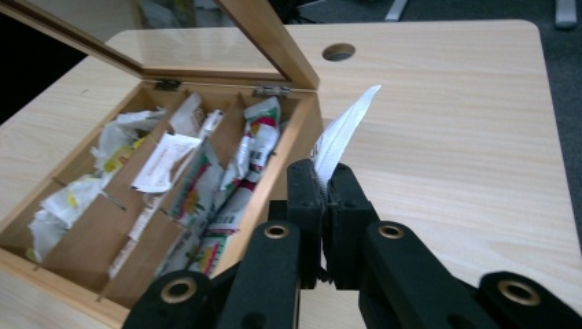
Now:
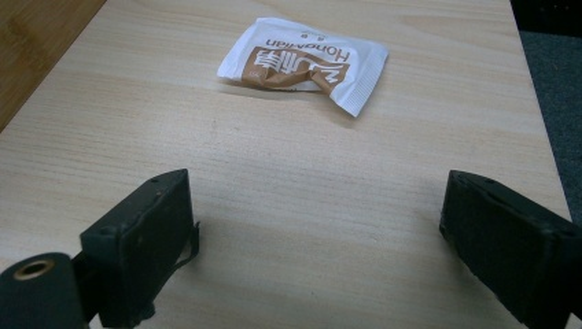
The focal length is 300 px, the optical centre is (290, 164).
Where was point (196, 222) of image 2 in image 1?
out of view
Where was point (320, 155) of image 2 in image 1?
out of view
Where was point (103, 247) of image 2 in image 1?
on the gripper
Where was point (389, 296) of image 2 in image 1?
out of view
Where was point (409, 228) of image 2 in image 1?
out of view
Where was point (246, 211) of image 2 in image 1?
out of view
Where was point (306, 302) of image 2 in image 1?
out of view
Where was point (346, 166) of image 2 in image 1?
out of view
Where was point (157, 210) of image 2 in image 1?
on the gripper
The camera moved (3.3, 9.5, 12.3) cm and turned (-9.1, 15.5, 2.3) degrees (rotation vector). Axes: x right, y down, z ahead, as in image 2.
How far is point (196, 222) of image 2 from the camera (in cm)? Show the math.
In image 1: out of view, so can't triangulate
Depth ≈ 10.4 cm
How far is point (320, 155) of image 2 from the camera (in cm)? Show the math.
In image 1: out of view, so can't triangulate
Depth ≈ 11.8 cm
